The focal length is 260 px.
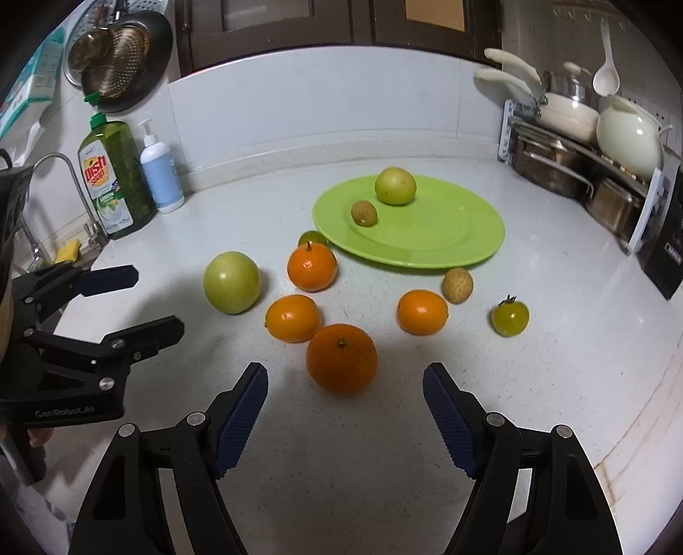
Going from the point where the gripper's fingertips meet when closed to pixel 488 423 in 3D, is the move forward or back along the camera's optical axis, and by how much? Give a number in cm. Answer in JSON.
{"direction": "back", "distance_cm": 6.2}

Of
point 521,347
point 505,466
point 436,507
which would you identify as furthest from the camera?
point 521,347

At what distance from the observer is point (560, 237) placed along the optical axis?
27.0 cm

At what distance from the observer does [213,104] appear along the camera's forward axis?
34.6cm

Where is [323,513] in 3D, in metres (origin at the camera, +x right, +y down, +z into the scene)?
(-0.011, 0.114, 0.101)

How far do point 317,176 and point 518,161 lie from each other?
440mm

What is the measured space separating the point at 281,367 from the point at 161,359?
107 mm

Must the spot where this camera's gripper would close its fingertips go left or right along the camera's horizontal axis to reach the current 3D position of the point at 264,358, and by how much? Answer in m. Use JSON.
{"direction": "left", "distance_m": 0.057}

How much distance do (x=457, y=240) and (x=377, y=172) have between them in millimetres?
241

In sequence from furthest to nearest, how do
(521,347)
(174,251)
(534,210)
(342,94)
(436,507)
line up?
1. (342,94)
2. (534,210)
3. (174,251)
4. (521,347)
5. (436,507)

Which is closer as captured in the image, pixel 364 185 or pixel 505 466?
pixel 505 466

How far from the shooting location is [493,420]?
68 millimetres

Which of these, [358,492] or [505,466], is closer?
[505,466]

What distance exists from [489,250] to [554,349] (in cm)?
10.8

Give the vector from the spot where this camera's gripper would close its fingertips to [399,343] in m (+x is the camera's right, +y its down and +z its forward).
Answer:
(0.036, -0.002, 0.048)

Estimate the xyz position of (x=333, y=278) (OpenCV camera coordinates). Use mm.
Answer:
(-9, -13, 211)

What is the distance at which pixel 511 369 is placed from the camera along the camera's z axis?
152mm

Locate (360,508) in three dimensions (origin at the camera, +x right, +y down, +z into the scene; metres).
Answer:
(0.008, 0.111, 0.102)

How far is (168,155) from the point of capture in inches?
12.94

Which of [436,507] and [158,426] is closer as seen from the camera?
[436,507]

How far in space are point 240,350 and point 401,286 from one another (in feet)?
0.452

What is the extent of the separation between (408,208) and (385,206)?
2.9cm

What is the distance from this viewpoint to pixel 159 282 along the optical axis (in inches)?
9.61

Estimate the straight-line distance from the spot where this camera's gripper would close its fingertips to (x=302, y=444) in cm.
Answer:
5.5

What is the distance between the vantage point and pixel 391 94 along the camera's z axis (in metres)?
0.400

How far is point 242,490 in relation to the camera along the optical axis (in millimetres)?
108

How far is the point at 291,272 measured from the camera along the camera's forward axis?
0.205 meters
